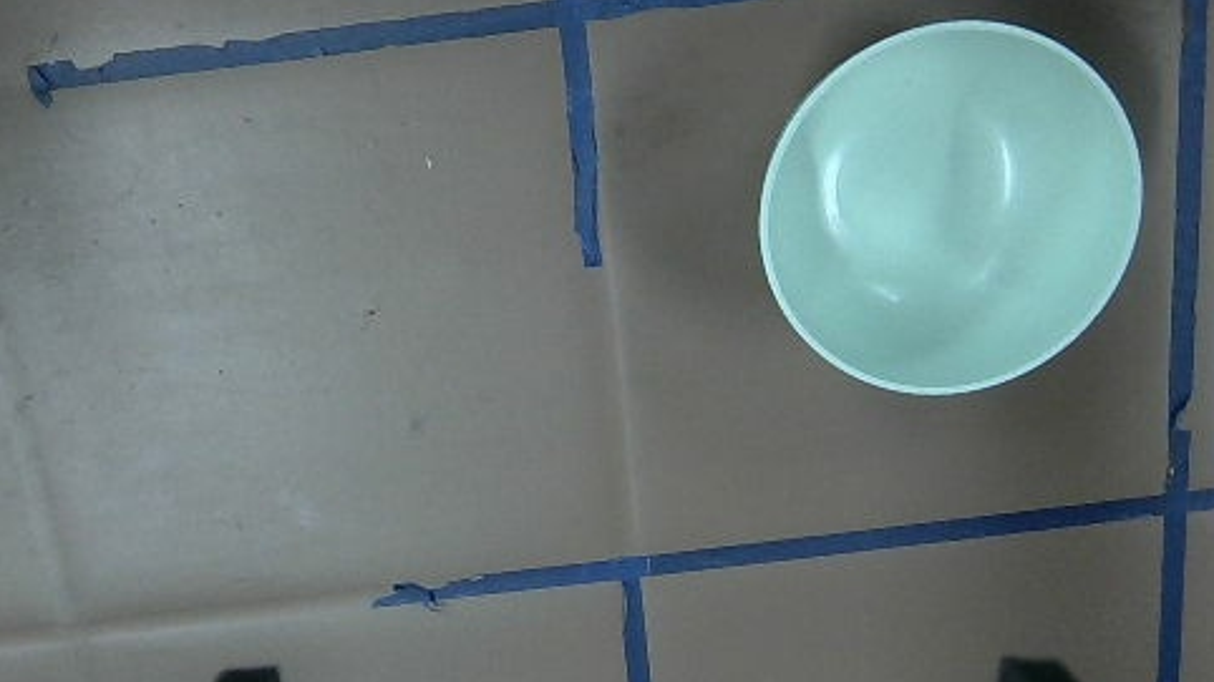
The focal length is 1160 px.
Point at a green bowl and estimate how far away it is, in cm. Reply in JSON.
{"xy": [953, 182], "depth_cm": 45.8}
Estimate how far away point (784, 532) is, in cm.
50.1
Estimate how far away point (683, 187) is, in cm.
46.0
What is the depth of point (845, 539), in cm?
50.3
